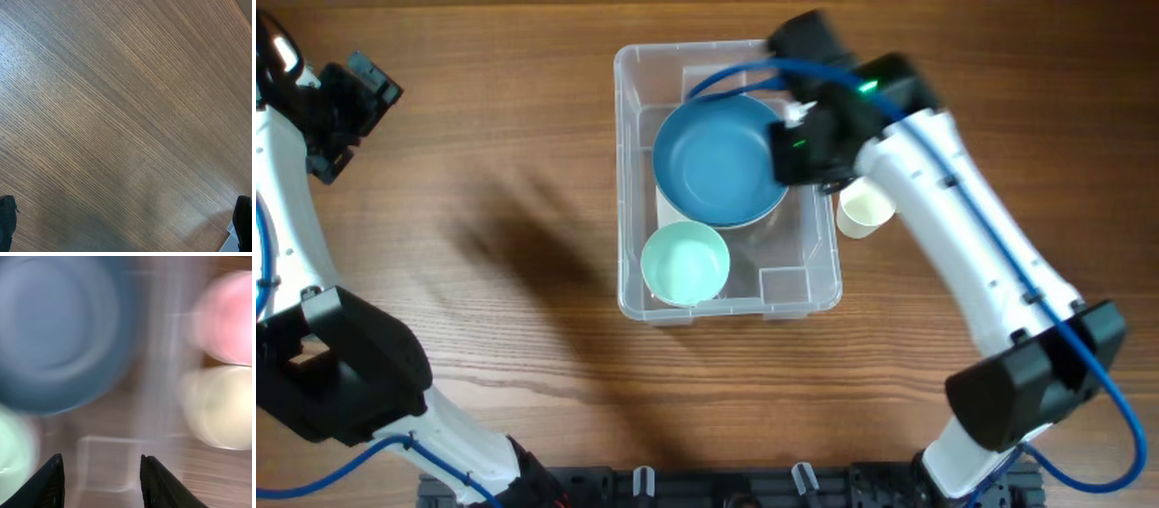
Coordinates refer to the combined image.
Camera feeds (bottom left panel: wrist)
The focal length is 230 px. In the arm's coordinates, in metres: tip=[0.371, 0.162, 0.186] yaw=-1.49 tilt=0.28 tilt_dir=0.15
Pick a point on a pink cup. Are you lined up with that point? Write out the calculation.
Pink cup: pixel (251, 315)
Where the gripper would land: (112, 386)
Error right in the image ~ 0.128 m
Error up in the image ~ 0.079 m
Image right, in the arm's axes = (cos(yaw), sin(yaw)) = (cos(-1.49), sin(-1.49)) = (0.081, -0.997)
Image up, in the arm's axes = (-sin(yaw), cos(yaw)) = (0.997, 0.081)
Move = error right * image right + error up * image up = 0.128 * (0.081, -0.997) + 0.079 * (0.997, 0.081) = (0.089, -0.121) m
Goal = tip + move = (0.371, 0.162) + (0.089, -0.121) = (0.460, 0.041) m
Length of the move = sqrt(0.089**2 + (-0.121)**2) = 0.150 m
Lined up (within 0.02 m)? 0.150 >= 0.02, so no
